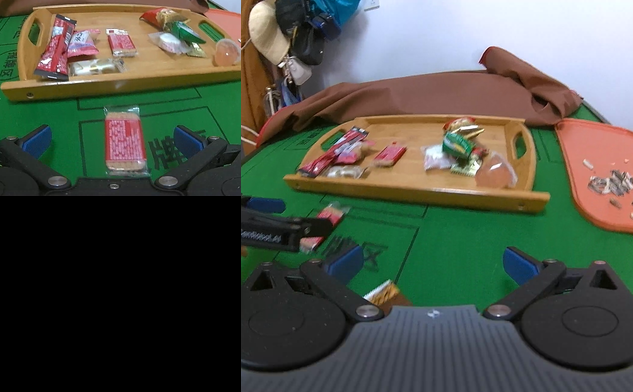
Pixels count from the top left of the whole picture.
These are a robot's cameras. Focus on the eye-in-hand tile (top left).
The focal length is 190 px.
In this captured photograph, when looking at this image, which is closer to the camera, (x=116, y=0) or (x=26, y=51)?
(x=26, y=51)

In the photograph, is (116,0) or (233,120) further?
(116,0)

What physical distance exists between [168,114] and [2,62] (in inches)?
9.70

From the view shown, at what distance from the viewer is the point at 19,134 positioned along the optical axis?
0.17 m

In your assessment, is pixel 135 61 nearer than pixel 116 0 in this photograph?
Yes

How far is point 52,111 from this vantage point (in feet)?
0.64

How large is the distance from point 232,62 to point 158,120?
17.2 centimetres

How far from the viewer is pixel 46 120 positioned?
0.608 ft

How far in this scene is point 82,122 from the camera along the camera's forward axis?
0.19 metres

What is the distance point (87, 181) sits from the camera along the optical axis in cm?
6.4

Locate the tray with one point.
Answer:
(140, 80)

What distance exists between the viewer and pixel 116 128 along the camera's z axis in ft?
0.59

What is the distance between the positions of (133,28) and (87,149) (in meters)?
0.25

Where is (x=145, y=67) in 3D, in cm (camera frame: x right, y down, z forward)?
(3.4, -4.0, 24.9)

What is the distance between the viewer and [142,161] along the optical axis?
0.16 m

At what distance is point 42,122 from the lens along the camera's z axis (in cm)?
18.2

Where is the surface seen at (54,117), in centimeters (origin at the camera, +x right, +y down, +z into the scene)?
(-7.0, 2.1, 19.0)

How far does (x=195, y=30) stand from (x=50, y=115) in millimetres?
338
